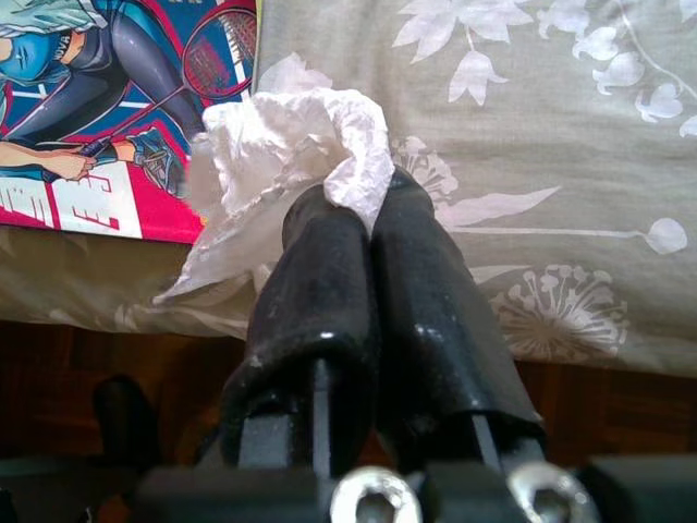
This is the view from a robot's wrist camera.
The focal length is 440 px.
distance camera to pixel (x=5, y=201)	0.235 m
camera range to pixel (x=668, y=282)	0.249 m
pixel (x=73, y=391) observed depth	0.822 m
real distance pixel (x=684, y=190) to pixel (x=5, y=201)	0.377 m
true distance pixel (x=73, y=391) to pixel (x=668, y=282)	0.937 m
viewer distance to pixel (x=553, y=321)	0.253 m
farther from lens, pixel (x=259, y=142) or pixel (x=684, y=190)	Pixel (x=684, y=190)
